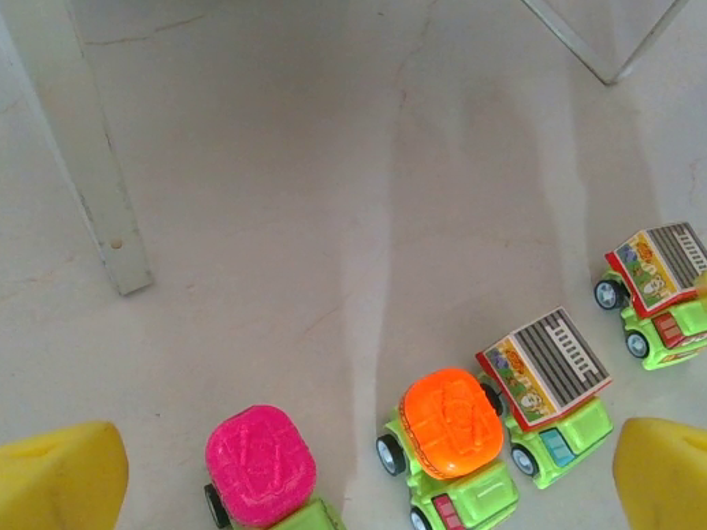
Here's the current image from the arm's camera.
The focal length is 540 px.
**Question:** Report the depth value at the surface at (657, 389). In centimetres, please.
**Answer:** 21.5

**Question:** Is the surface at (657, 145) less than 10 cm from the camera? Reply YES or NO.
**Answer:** NO

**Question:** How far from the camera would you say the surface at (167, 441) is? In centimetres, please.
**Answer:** 17.0

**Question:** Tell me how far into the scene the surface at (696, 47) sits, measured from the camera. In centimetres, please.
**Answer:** 34.8

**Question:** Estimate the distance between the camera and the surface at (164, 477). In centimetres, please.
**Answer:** 16.5

